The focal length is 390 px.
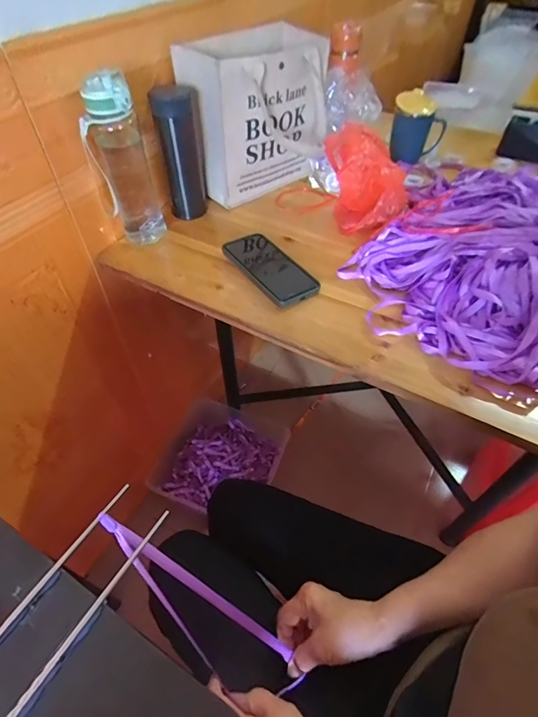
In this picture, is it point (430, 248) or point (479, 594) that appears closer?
point (479, 594)

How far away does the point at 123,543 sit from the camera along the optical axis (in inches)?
13.38

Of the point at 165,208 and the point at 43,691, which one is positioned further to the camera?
the point at 165,208

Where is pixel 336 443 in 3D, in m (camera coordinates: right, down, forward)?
(0.235, 0.296, 1.369)

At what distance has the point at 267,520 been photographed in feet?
2.06

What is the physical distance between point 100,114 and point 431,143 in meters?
0.68

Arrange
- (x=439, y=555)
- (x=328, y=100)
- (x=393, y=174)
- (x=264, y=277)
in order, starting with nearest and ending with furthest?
(x=439, y=555) → (x=393, y=174) → (x=328, y=100) → (x=264, y=277)

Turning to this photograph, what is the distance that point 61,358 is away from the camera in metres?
0.67

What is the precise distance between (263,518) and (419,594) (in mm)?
288

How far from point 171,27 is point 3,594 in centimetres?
74.6

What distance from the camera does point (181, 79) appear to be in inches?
25.21

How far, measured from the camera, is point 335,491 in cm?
136.2

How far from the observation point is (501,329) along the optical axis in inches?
18.86

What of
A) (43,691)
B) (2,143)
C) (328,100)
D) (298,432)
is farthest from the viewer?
(298,432)

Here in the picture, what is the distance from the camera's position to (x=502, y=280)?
1.588 ft

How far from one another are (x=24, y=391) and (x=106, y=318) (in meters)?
0.20

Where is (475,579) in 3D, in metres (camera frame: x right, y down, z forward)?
(0.200, 0.213, 0.380)

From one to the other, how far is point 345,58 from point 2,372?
3.146 feet

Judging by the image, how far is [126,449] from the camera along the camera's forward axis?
0.91 meters

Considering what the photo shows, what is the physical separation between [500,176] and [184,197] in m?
0.50

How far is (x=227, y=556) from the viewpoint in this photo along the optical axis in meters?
0.56

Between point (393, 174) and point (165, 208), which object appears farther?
point (165, 208)

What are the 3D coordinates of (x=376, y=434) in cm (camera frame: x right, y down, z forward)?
(36.6, 25.8, 133.6)
